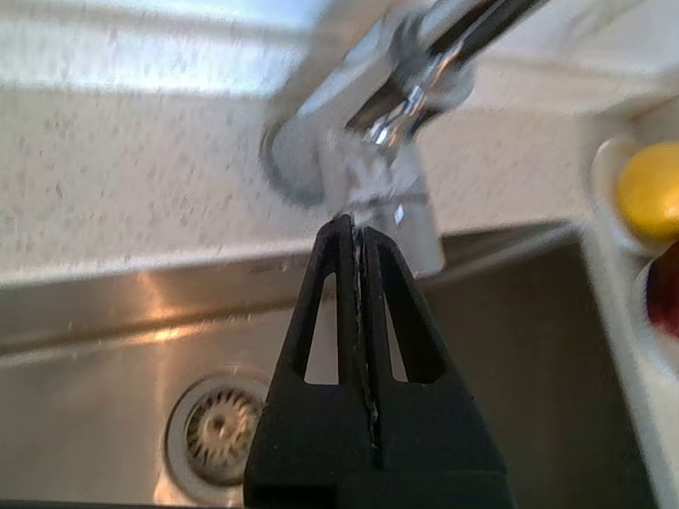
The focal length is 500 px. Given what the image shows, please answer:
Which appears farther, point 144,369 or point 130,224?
point 144,369

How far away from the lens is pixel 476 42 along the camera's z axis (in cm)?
18.4

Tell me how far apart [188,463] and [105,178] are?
27.5cm

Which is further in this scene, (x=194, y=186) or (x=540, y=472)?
(x=540, y=472)

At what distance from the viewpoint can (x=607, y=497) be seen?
16.64 inches

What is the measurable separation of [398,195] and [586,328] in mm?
285

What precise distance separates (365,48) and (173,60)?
0.308 feet

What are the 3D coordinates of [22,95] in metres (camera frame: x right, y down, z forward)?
(-0.144, -0.073, 0.216)

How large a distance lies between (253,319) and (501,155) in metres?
0.256

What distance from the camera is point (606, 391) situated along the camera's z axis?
416 millimetres

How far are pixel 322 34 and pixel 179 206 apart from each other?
0.115 meters

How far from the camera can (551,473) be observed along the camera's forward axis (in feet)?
1.514

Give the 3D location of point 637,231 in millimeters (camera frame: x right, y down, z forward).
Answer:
(238, -18, 415)

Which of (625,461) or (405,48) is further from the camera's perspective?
(625,461)

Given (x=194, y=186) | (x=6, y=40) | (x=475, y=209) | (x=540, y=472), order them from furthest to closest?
1. (x=540, y=472)
2. (x=475, y=209)
3. (x=194, y=186)
4. (x=6, y=40)

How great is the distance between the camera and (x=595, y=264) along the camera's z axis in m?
0.414

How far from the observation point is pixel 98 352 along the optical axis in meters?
0.386

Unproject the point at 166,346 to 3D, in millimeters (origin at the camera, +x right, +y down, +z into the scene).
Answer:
(-148, 79, 416)

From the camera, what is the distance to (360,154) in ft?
0.719

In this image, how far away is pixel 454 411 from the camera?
82 mm

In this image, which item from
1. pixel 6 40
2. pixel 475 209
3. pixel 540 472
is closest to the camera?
pixel 6 40

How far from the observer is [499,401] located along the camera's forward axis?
0.501m

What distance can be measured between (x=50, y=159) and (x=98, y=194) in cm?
2.6
